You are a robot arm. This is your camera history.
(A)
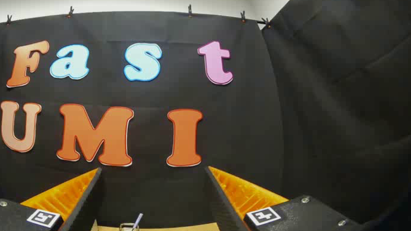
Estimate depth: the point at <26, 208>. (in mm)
56 mm

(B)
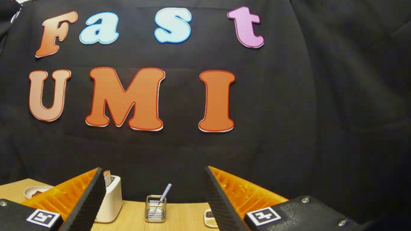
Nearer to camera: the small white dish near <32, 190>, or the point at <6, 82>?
the small white dish near <32, 190>

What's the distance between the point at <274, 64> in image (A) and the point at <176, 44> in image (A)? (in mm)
610 mm

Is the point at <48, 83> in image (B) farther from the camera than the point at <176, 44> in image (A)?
no

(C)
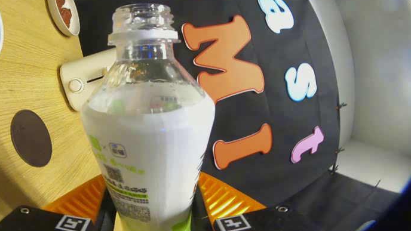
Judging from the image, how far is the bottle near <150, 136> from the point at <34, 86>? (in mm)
289 mm

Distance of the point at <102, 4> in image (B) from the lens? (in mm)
818 mm

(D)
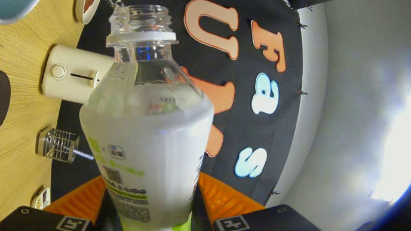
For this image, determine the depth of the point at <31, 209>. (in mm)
55 mm

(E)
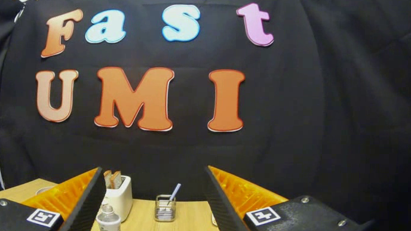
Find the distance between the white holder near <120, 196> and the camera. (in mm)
532 mm

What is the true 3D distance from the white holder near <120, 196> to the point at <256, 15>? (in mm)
1083 mm

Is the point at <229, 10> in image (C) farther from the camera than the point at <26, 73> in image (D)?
yes

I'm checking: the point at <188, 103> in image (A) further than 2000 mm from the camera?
no

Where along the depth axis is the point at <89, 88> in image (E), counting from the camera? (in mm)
748 mm

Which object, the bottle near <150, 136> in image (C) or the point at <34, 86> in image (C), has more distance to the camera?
the point at <34, 86> in image (C)

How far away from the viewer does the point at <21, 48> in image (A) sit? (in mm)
701 mm

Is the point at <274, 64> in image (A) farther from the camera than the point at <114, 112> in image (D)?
yes

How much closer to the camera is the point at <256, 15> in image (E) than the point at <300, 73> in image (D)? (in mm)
415 mm

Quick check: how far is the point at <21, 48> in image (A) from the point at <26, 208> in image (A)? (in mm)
1274 mm

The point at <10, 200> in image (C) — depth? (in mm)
107 mm

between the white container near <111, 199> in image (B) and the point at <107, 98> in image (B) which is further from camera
the point at <107, 98> in image (B)

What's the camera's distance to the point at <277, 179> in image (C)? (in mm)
931 mm

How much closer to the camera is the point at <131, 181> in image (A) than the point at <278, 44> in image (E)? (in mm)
130 mm

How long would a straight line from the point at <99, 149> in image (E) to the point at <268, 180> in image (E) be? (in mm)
767 mm

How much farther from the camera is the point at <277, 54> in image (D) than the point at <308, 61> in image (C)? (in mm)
146 mm

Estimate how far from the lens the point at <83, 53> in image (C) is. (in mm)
544 mm

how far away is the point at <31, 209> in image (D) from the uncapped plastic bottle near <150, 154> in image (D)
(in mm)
71 mm

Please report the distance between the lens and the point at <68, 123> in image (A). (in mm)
691 mm

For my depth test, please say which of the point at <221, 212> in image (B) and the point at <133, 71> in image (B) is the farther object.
the point at <133, 71> in image (B)

